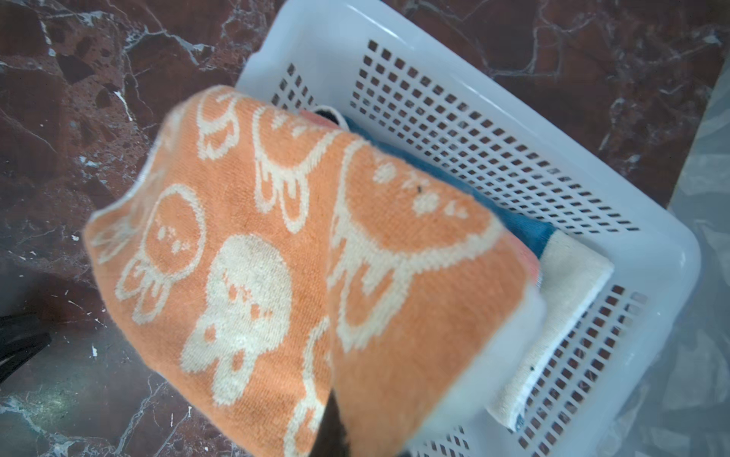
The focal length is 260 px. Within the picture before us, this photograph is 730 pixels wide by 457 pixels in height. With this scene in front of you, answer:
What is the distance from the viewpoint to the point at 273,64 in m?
0.160

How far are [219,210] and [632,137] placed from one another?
0.426 metres

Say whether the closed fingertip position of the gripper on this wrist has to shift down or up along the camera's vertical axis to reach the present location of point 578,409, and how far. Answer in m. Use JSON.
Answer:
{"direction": "down", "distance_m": 0.093}

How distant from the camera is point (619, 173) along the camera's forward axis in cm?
29.5

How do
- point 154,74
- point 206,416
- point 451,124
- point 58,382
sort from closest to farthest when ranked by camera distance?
point 206,416 → point 451,124 → point 154,74 → point 58,382

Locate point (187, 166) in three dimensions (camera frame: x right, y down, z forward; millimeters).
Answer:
(-98, -34, 150)

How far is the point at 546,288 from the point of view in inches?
9.36

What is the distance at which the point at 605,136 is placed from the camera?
288 millimetres

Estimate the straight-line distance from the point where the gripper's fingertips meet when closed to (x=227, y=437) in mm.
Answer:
45

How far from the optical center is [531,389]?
0.230 metres

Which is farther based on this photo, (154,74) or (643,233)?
(154,74)

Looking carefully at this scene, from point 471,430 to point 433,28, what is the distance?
0.364 meters

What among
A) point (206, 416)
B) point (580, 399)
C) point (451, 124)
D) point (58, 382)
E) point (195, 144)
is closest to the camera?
point (206, 416)

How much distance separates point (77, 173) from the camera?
0.814 ft

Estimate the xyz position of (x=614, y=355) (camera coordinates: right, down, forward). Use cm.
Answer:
(21.7, 9.8, 21.5)

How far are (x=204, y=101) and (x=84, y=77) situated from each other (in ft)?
0.668

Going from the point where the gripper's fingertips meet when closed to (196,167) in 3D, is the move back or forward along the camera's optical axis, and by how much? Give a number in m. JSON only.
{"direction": "forward", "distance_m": 0.053}

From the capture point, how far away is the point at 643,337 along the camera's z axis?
20.9 centimetres

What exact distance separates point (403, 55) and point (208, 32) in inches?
7.79

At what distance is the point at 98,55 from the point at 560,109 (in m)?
0.464

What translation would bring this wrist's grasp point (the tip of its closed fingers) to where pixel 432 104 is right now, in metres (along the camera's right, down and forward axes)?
(0.057, -0.136, 0.094)

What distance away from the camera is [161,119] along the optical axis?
0.249 meters

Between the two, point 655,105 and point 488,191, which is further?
point 655,105

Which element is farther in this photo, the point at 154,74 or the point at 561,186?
the point at 154,74

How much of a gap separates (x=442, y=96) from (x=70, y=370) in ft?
1.436

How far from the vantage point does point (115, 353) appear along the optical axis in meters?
0.273

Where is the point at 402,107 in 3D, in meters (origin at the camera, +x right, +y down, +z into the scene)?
(0.037, -0.091, 0.204)
